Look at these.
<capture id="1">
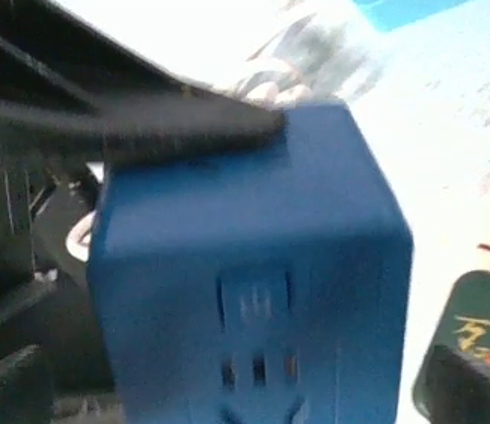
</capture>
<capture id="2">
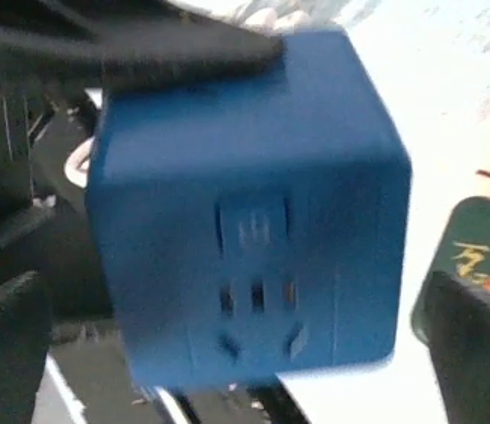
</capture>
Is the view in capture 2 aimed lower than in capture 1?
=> yes
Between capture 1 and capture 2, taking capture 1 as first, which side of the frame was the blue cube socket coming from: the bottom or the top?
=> the bottom
